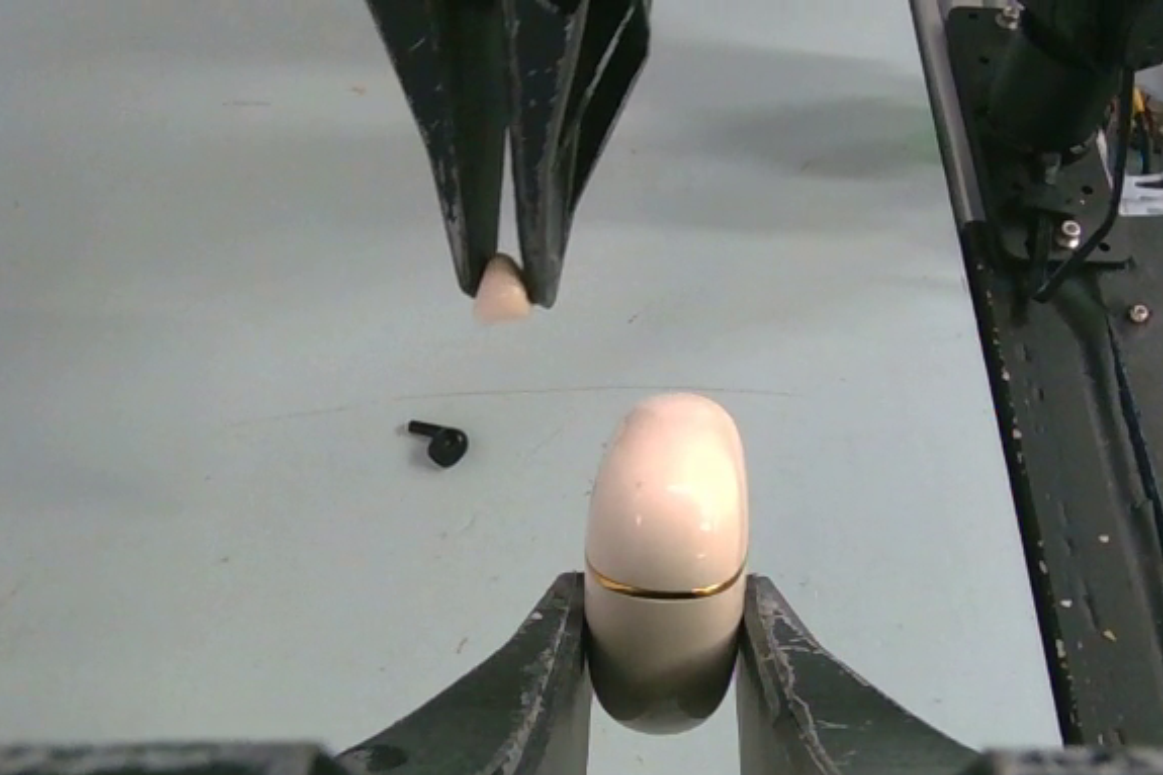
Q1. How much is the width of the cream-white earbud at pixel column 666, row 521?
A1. My estimate is 2.1 cm.

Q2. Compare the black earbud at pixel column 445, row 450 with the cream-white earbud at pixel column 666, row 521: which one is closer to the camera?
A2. I'd say the cream-white earbud.

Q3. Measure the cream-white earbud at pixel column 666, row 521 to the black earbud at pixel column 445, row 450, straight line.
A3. It's about 28.5 cm.

